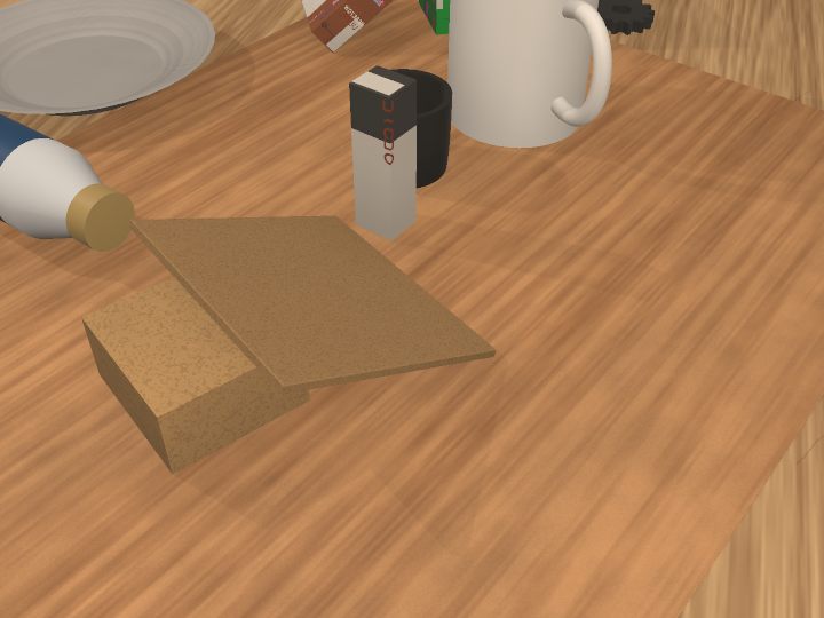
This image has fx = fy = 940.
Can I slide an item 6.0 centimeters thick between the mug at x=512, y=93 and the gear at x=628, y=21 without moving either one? yes
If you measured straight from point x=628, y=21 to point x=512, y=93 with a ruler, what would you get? 17.7 centimeters
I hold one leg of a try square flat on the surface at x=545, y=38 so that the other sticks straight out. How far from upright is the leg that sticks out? 90°
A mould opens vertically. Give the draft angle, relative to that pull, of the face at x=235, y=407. 0°
